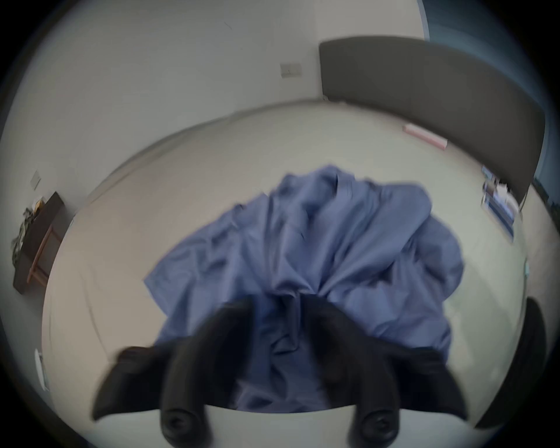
Does the surface at [299, 169] fall at a range of less than 7 inches from the camera? Reply YES or NO.
=> NO
How far away from the viewer does the surface at [394, 204] sit?
=> approx. 7.3 inches
camera to the surface at [351, 152] distance pls
=> approx. 14.8 inches
